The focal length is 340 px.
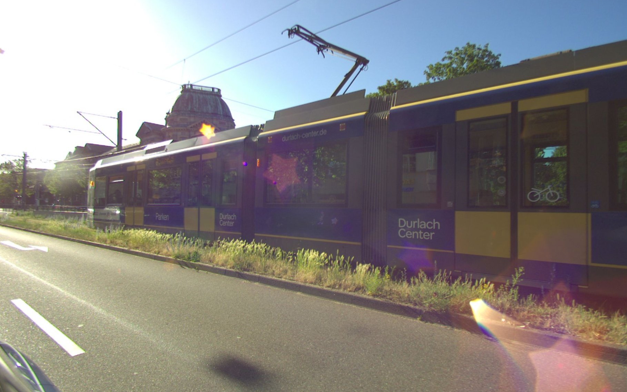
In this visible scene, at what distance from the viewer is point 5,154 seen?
132ft

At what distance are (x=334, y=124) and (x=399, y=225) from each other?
229cm

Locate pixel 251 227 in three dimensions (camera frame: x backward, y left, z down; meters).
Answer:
(-8.11, 1.47, 0.71)

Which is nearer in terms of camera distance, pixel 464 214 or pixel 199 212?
pixel 464 214

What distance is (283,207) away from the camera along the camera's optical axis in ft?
24.5

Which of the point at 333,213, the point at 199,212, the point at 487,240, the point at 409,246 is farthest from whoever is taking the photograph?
the point at 199,212

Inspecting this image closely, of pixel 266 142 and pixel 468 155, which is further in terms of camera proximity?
pixel 266 142

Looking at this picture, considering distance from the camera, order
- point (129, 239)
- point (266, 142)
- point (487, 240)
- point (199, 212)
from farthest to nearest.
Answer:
point (129, 239) → point (199, 212) → point (266, 142) → point (487, 240)

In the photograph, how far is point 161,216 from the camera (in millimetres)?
10925

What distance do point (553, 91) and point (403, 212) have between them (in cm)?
253

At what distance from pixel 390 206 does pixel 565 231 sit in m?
2.36

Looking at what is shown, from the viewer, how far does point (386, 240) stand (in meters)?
5.85

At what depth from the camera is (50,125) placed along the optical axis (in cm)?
1965

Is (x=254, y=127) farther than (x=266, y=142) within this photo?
Yes

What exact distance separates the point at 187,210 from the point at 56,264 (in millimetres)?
3294

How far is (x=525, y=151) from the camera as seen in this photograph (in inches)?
184

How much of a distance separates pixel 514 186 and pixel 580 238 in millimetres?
934

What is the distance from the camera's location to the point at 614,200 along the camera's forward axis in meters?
4.16

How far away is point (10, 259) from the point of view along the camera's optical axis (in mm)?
8617

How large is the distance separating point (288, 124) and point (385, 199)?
110 inches

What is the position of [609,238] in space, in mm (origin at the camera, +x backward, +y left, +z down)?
(-4070, -3417, 475)

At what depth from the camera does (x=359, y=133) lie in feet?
20.9

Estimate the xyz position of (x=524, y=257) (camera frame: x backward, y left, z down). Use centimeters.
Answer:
(-461, -277, 79)
